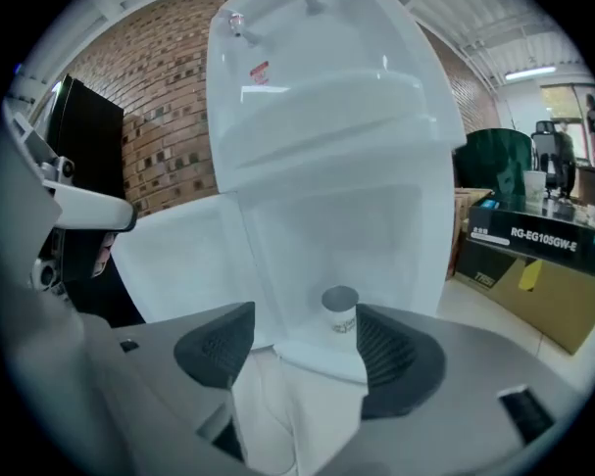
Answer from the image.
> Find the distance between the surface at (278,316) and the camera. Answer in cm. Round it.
30 cm
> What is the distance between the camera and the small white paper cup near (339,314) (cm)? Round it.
25 cm
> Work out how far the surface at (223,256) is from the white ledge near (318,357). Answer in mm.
282 mm
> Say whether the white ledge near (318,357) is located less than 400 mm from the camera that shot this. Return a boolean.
true
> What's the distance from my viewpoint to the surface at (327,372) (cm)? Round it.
24 cm
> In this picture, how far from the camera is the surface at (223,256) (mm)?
249 mm
